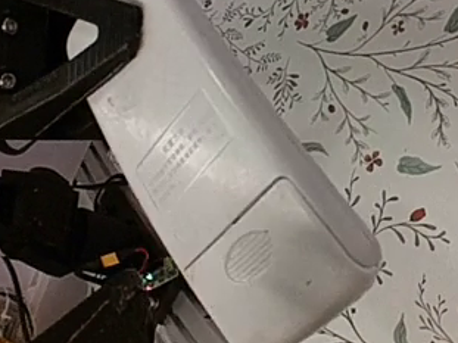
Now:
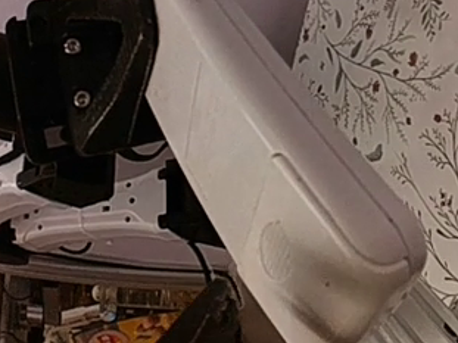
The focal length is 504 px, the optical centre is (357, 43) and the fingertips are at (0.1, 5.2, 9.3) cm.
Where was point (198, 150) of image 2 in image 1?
[161, 163]
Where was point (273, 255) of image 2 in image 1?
[244, 259]
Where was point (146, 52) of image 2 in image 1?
[119, 60]
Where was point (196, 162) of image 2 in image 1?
[155, 173]
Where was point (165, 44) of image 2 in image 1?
[148, 60]
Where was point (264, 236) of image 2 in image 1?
[238, 243]
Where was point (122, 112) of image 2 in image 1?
[53, 108]
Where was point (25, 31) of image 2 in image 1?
out of view
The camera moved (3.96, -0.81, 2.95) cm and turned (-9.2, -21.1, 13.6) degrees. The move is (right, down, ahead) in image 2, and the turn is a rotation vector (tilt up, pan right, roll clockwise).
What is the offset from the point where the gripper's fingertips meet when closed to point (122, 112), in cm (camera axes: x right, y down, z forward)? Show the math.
In image 1: (53, 108)
Lens distortion: too large to triangulate
Estimated depth: about 16.0 cm
Right of the camera: about -8.1 cm
Down from the camera: about 2.4 cm
From the fingertips = (right, down, depth) - fingertips = (-8.1, 2.4, 16.0) - (0.1, 5.2, 9.3) = (-8.2, -2.8, 6.7) cm
Would the fingertips close on that exact spot? no
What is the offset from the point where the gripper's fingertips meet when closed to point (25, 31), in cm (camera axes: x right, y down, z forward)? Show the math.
In image 1: out of view, so can't triangulate
Estimated depth: about 18.1 cm
Right of the camera: about -14.0 cm
Down from the camera: about -0.5 cm
From the fingertips = (right, down, depth) - fingertips = (-14.0, -0.5, 18.1) - (0.1, 5.2, 9.3) = (-14.1, -5.7, 8.8) cm
Would the fingertips close on that exact spot? no
